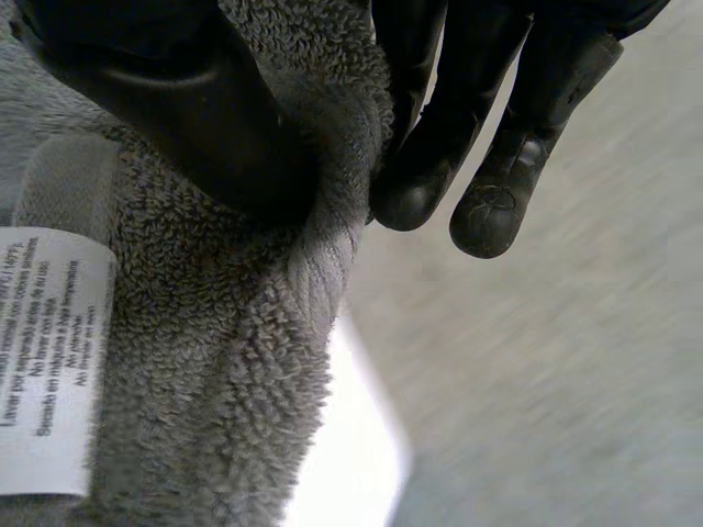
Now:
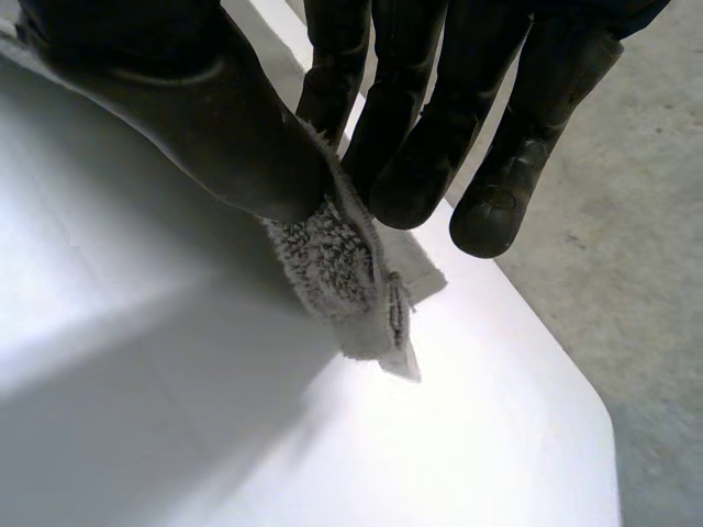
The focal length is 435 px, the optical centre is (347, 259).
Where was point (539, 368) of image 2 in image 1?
[335, 422]
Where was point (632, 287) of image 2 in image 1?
[440, 357]
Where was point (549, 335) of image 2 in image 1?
[365, 387]
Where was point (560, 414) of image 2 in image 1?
[340, 470]
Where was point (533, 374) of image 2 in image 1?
[324, 429]
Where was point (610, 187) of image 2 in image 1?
[437, 263]
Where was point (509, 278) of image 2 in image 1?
[340, 326]
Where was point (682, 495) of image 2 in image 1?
out of view
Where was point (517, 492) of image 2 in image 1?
out of view
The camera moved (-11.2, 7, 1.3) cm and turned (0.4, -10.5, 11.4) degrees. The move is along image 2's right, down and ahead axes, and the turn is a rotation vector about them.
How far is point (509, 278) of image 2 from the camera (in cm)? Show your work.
Match in image 1: (340, 326)
Lens distortion: small
Corrected for the turn = (340, 326) rotated by (-0.4, 10.5, -11.4) degrees = (434, 322)
Disparity in x = 434 − 509 = -75 px
Pixels from centre = 434 − 347 = 87 px
Depth = (focal length × move right − pixels from centre × move ahead) ÷ disparity = (435 × (-11.2) − 87 × 1.3) ÷ (-75) = (-4872 − 113.1) ÷ (-75) = -4985.1 ÷ (-75) = 66.5 cm
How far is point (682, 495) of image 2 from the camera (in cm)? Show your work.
Match in image 1: out of view, so can't triangulate
Depth ≈ 61.8 cm
